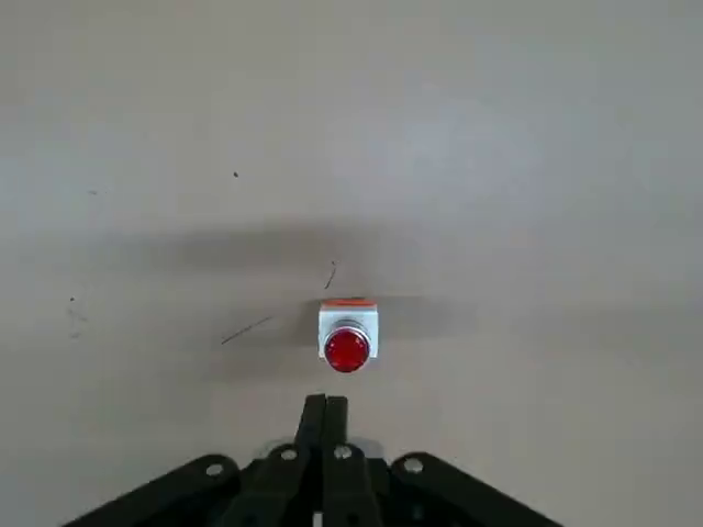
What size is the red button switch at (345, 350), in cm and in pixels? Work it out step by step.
Physical span ~ 2.5 cm
Edges: (330, 365), (363, 333)
Span in the image = sqrt((363 - 330)**2 + (365 - 333)**2) = 46 px
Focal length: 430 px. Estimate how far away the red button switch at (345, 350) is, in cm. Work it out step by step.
Distance from the camera = focal length * physical span / span in the image = 430 * 2.5 / 46 = 23.4 cm
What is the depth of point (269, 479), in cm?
9.7
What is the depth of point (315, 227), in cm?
30.3
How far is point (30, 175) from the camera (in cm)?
30.2
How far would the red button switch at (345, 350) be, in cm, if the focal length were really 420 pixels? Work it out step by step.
Distance from the camera = focal length * physical span / span in the image = 420 * 2.5 / 46 = 22.8 cm
